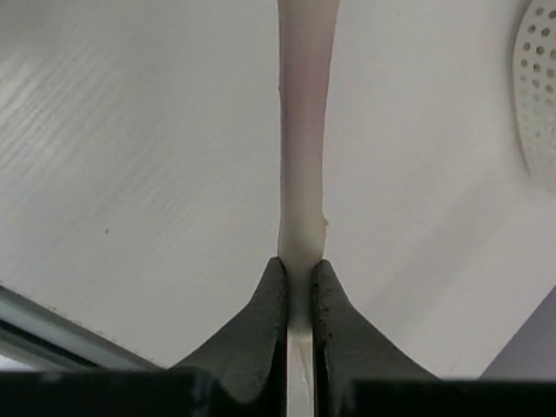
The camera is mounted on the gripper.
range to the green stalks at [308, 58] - 129 millimetres
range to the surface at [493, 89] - 388 millimetres
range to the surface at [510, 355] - 654 millimetres
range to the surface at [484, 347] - 552 millimetres
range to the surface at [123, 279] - 290 millimetres
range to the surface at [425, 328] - 474 millimetres
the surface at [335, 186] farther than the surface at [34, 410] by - 307 millimetres
